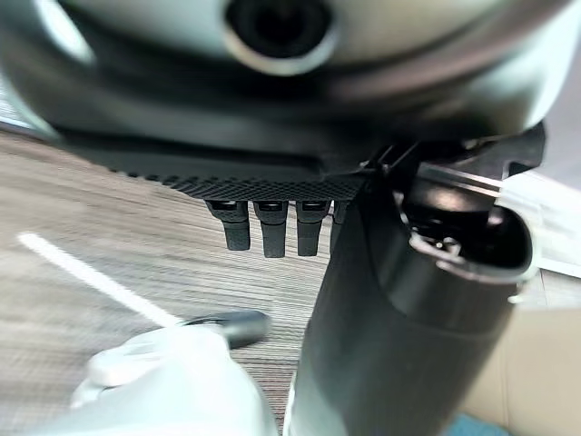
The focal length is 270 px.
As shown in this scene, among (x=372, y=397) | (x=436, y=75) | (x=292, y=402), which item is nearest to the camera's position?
(x=436, y=75)

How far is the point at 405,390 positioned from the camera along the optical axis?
6.9 centimetres

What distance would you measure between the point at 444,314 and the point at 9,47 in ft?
0.301

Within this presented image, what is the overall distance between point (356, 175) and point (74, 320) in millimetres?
569

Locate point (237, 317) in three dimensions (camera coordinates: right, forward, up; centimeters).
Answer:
(-12.6, 52.3, -16.9)

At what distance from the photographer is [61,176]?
48.2 centimetres

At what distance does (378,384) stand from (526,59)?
76 mm

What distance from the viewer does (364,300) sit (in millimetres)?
69

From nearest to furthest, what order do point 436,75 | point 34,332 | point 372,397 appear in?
point 436,75
point 372,397
point 34,332

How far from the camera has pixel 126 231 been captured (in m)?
0.501

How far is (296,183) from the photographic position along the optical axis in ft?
0.246

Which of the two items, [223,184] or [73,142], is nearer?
[73,142]

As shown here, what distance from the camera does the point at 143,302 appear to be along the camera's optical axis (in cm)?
49.2

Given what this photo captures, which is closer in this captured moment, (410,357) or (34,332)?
(410,357)

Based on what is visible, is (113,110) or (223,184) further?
(223,184)

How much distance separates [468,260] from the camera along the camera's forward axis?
58 millimetres

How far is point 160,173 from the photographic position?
6.8cm

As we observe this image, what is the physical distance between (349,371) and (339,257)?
31 mm

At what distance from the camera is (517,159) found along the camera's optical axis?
0.062 m

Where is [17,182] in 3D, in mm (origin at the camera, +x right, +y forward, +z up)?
(-483, 459, 79)

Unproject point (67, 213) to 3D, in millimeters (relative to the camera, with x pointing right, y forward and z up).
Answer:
(-409, 476, 26)

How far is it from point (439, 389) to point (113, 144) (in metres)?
0.092
